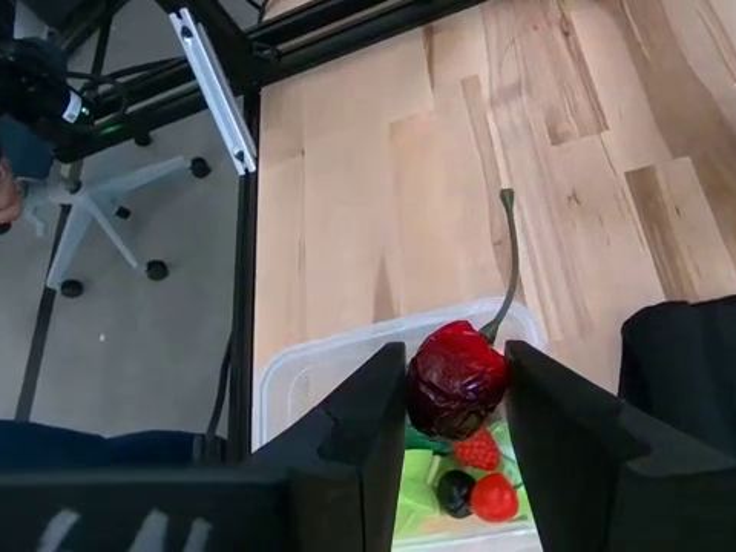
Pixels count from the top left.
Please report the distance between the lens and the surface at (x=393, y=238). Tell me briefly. The surface at (x=393, y=238) appears at a camera distance of 40.7cm.
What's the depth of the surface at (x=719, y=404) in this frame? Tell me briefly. The camera is separated from the surface at (x=719, y=404) by 25.3cm.
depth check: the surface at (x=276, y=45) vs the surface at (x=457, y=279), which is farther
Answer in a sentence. Depth comparison of the surface at (x=276, y=45) and the surface at (x=457, y=279): the farther is the surface at (x=276, y=45).
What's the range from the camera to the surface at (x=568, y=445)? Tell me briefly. The depth at the surface at (x=568, y=445) is 6.9cm.
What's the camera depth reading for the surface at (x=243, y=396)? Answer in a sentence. Seen from the camera, the surface at (x=243, y=396) lies at a depth of 41.1cm.
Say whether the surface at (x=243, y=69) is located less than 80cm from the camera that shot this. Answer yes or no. Yes.
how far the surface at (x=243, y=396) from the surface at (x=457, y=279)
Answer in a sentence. The distance of the surface at (x=243, y=396) from the surface at (x=457, y=279) is about 19.6cm.
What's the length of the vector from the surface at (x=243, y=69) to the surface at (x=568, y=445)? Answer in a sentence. Measured point to point, the surface at (x=243, y=69) and the surface at (x=568, y=445) are 53.6cm apart.
